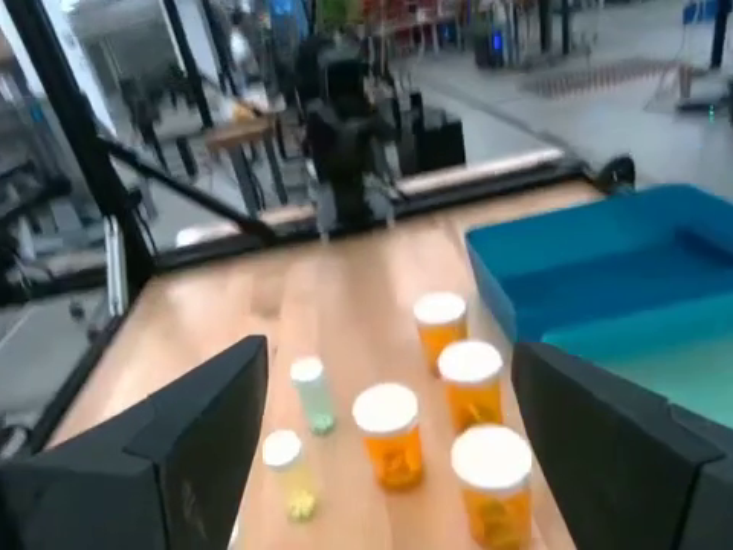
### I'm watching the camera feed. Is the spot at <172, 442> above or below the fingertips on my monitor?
below

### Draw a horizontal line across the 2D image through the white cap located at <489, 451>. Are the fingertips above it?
yes

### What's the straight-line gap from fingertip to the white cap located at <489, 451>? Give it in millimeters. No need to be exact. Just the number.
206

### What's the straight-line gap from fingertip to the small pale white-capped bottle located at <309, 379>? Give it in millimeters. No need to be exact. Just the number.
289

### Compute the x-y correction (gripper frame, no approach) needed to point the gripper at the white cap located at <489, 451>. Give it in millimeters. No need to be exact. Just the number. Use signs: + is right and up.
(71, -140)

